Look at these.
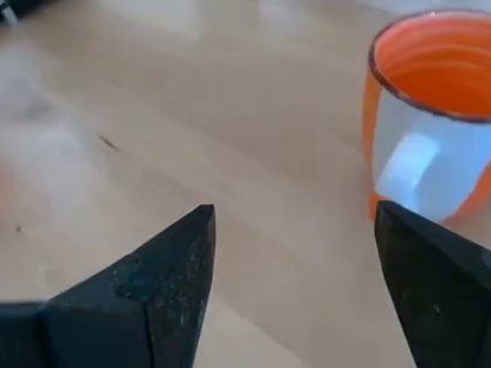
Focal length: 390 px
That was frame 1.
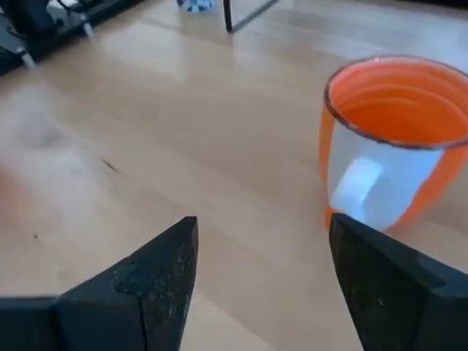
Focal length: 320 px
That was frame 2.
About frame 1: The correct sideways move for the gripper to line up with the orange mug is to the right.
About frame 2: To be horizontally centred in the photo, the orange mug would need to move left.
